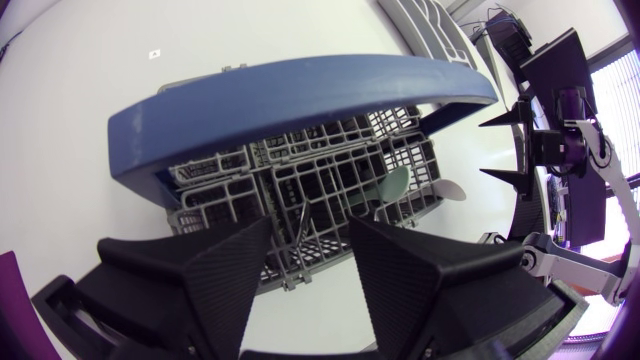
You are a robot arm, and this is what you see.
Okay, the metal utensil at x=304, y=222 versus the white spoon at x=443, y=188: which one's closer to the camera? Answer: metal utensil
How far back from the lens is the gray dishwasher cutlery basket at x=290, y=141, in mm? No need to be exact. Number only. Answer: 148
